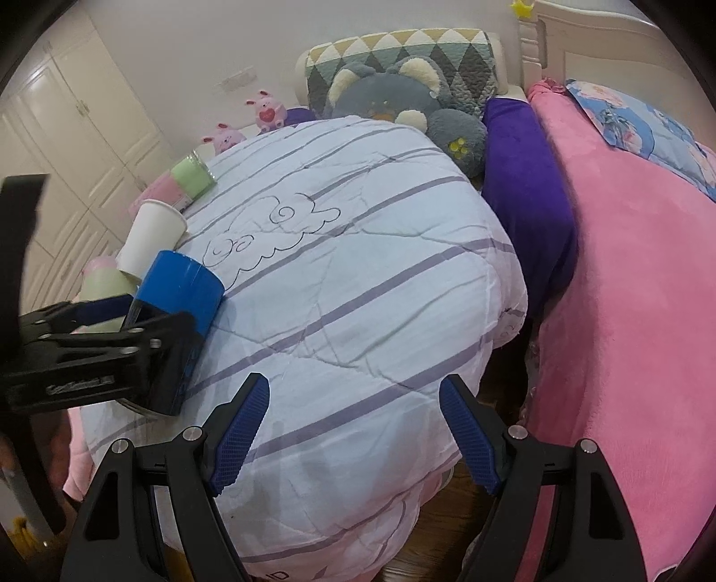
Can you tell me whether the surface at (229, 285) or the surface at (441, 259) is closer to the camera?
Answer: The surface at (441, 259)
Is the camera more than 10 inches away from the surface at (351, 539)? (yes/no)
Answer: No
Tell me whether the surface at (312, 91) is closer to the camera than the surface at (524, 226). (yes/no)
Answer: No
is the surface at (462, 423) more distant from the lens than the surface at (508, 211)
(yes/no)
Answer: No
